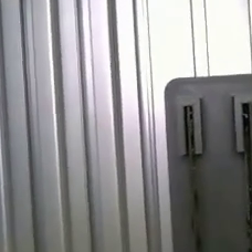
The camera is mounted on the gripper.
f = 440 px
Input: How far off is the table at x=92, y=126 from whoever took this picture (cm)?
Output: 31.1 centimetres
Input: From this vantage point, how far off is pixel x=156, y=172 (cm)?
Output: 30.2 centimetres
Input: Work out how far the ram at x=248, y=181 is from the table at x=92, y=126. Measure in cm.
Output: 11.4 centimetres
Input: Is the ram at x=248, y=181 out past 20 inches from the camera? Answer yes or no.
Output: no
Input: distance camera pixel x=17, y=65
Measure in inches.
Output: 12.6 inches
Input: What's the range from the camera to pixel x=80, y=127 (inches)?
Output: 12.3 inches
